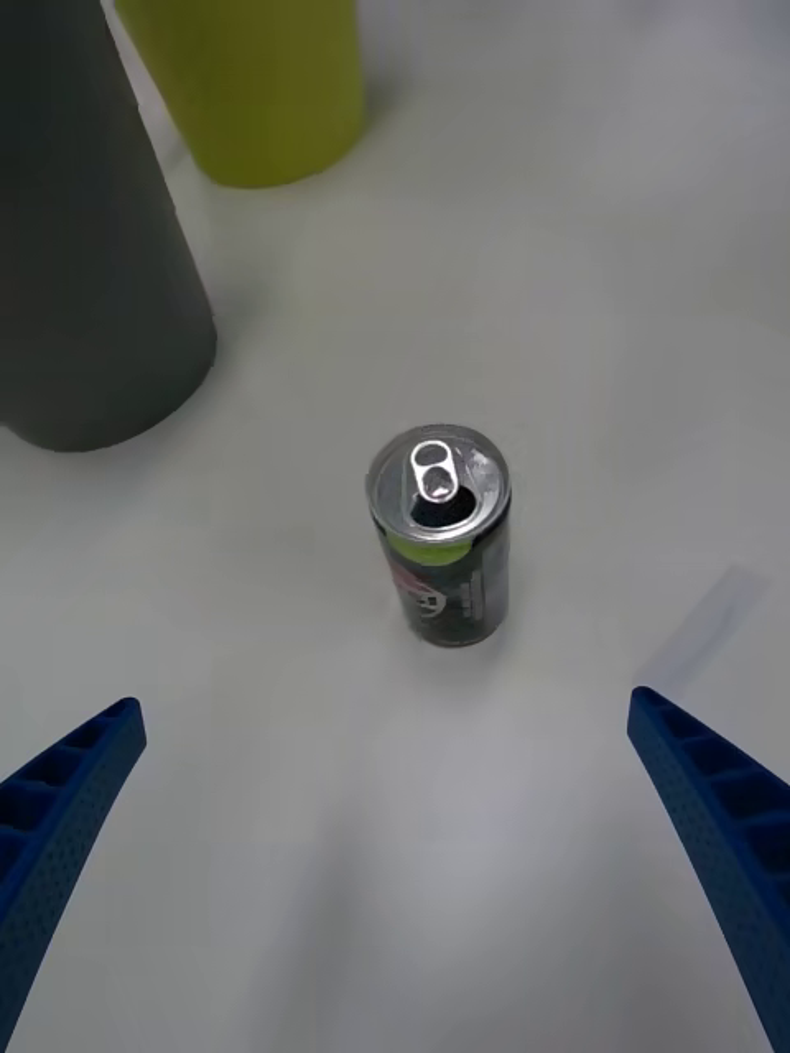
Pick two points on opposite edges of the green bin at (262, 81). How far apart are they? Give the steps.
Actual size ≈ 16.0 cm
Edge pixels: (162, 94), (364, 94)
Apparent size = 364 − 162 = 202 px
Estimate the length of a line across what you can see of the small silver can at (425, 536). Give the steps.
Actual size ≈ 4.9 cm
Edge pixels: (379, 536), (509, 536)
Apparent size = 509 − 379 = 130 px
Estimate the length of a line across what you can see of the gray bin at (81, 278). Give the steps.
Actual size ≈ 21.2 cm
Edge pixels: (108, 30), (108, 446)
Apparent size = 446 − 30 = 416 px
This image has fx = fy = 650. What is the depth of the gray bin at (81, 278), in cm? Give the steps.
Depth = focal length × actual size / apparent size = 650 × 21.2 / 416 = 33.1 cm
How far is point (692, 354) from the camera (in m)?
0.38
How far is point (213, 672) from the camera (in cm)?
32.0
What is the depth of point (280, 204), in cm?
51.3
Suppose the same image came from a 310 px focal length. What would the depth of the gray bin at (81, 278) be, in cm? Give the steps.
Depth = focal length × actual size / apparent size = 310 × 21.2 / 416 = 15.8 cm
